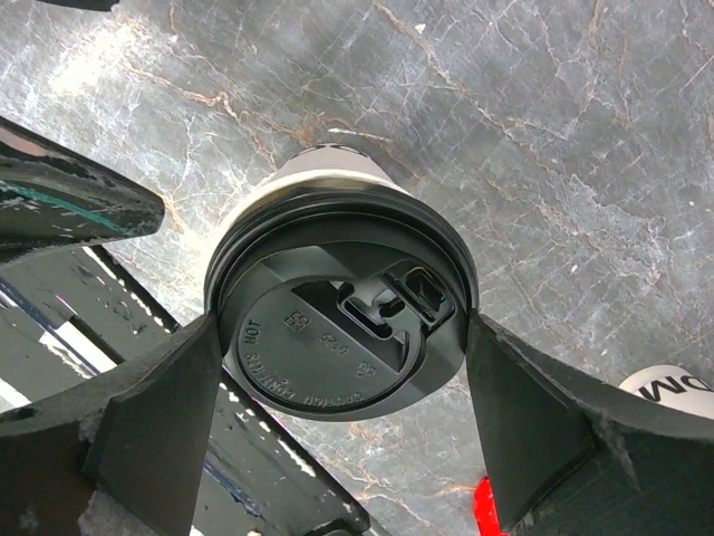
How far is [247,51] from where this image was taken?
0.238 m

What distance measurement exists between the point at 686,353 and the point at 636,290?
71 millimetres

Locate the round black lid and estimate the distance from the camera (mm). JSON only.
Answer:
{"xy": [343, 324], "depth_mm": 148}

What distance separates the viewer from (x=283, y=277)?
0.442ft

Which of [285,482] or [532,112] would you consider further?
[285,482]

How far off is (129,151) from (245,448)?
22.1 cm

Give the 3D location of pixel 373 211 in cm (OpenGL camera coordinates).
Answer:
(0.5, 1.6, -13.7)

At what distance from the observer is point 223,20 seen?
0.757 feet

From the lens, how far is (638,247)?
0.969 ft

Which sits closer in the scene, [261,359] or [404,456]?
[261,359]

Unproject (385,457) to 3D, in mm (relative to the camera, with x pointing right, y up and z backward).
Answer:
(21, -143, -363)

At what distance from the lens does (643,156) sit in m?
0.271

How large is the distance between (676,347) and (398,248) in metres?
0.295

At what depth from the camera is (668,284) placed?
30.8 centimetres

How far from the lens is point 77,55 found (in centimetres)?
23.4

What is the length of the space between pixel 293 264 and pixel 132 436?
2.47 inches

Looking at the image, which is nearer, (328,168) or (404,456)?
(328,168)

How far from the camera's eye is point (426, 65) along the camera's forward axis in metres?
0.244
